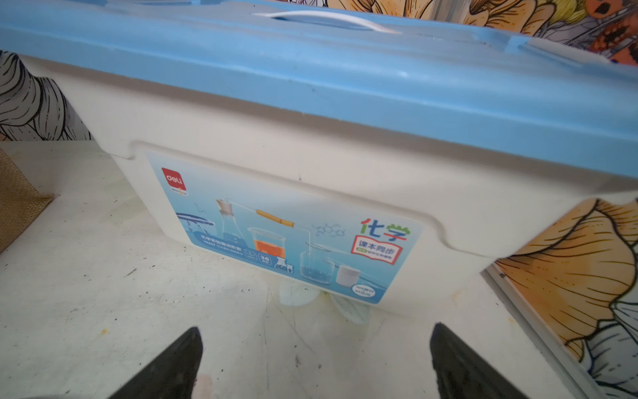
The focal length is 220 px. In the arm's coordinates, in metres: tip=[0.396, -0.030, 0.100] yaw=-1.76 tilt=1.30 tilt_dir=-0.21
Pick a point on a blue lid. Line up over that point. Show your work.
Blue lid: at (311, 87)
Spot straight below the gripper: (306, 389)
Error right in the picture ≈ -0.006 m (as if seen from straight overhead; perspective puts the point's pixel right of the landing spot)
Error up in the picture ≈ 0.045 m
Picture right, in the arm's axes = (cos(yaw), sin(yaw)) = (cos(-1.76), sin(-1.76)) = (-0.188, -0.982)
Picture up, in the arm's axes = (-sin(yaw), cos(yaw)) = (0.982, -0.188)
Move = error right · picture right + error up · picture up = -0.006 · (-0.188, -0.982) + 0.045 · (0.982, -0.188) = (0.045, -0.003) m
Target = tip + move = (0.396, -0.030) + (0.045, -0.003) = (0.441, -0.033) m
Length of the move = √(0.045² + (-0.003)²) = 0.045 m
Lined up already (within 0.02 m)? 0.045 ≥ 0.02, so no
